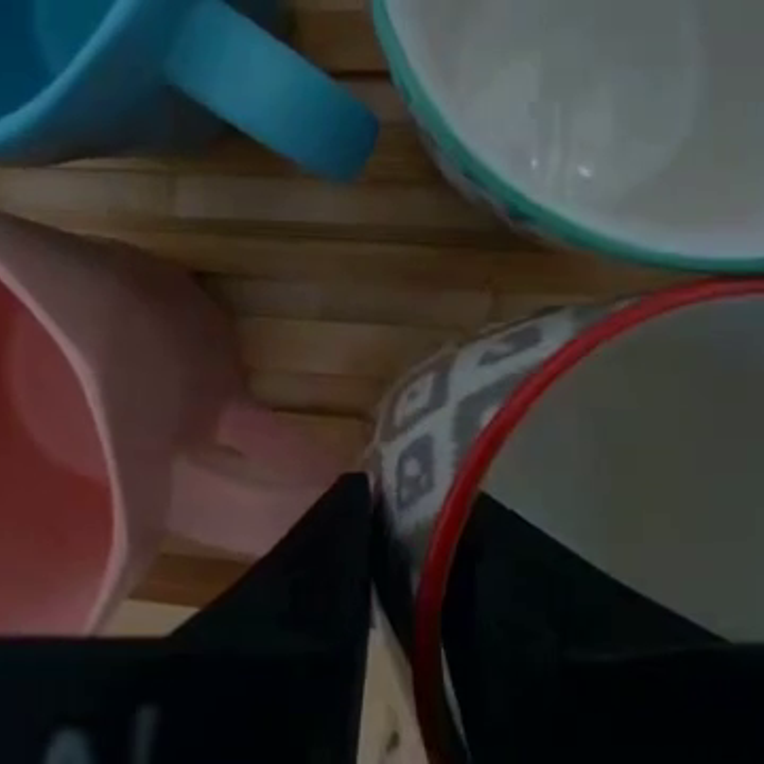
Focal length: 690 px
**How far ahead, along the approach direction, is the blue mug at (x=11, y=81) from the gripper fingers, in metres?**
Looking down the gripper's axis, the fingertips are behind the blue mug at (x=11, y=81) by 0.081 metres.

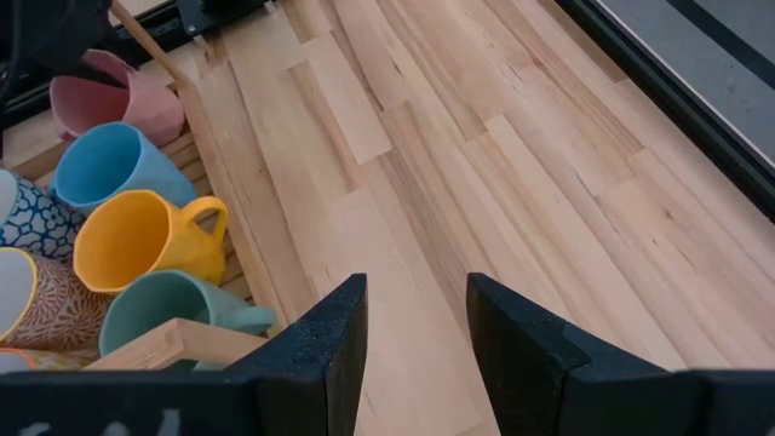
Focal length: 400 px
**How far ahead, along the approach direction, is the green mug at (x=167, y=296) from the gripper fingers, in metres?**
Looking down the gripper's axis, the fingertips are behind the green mug at (x=167, y=296) by 0.176 metres.

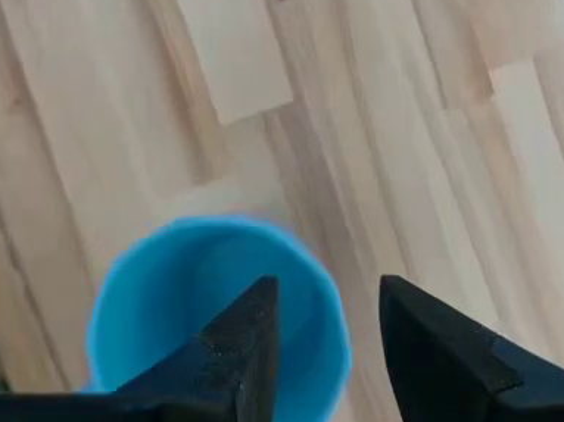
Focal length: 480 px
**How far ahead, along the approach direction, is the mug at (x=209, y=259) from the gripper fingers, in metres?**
Looking down the gripper's axis, the fingertips are behind the mug at (x=209, y=259) by 0.131 metres.

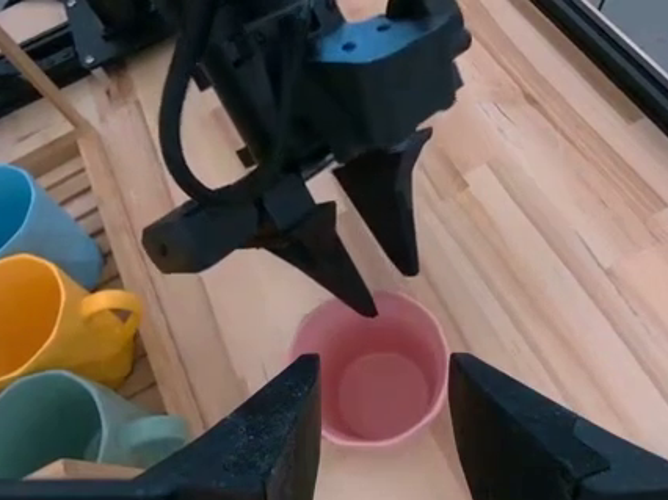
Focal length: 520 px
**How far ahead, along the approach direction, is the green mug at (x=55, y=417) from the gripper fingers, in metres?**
Looking down the gripper's axis, the fingertips are behind the green mug at (x=55, y=417) by 0.173 metres.

